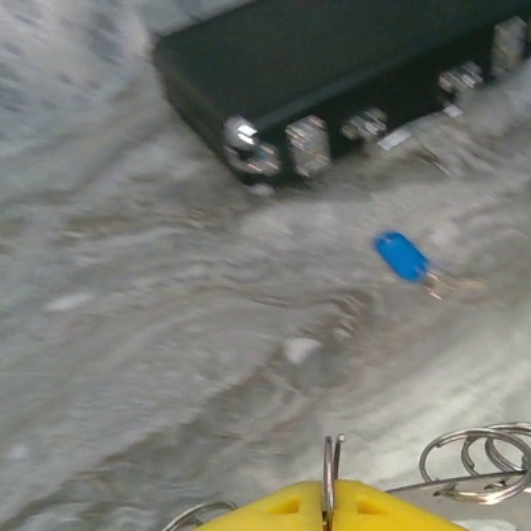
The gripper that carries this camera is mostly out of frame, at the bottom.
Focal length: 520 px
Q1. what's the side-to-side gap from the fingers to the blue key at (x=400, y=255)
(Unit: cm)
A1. 5.2 cm right

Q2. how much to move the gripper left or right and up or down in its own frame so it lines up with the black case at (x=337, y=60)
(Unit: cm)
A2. 1.0 cm right, 8.0 cm up

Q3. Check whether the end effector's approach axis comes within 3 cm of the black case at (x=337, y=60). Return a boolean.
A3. false

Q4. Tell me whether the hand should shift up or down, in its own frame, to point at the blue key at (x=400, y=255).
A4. down

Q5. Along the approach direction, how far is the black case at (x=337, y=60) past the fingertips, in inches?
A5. 14.5 in

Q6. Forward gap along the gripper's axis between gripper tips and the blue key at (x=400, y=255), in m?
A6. 0.265 m

